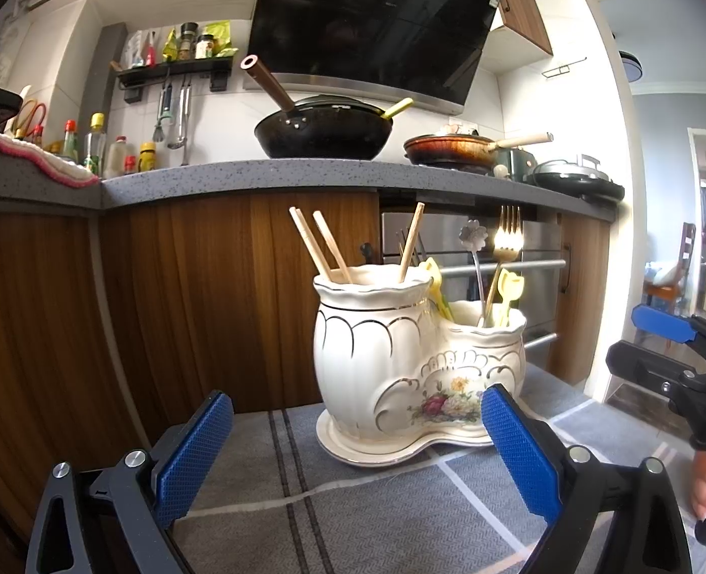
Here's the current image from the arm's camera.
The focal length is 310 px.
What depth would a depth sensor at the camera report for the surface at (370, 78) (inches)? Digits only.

37.4

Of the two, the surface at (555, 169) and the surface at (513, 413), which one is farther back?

surface at (555, 169)

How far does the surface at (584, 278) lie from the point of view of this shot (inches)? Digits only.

33.1

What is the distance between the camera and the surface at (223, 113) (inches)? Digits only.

33.8

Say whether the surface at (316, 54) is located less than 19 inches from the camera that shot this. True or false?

False

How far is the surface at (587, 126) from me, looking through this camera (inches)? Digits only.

34.1

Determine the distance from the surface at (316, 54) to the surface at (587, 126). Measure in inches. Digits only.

42.2

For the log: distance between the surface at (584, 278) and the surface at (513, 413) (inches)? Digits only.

41.7

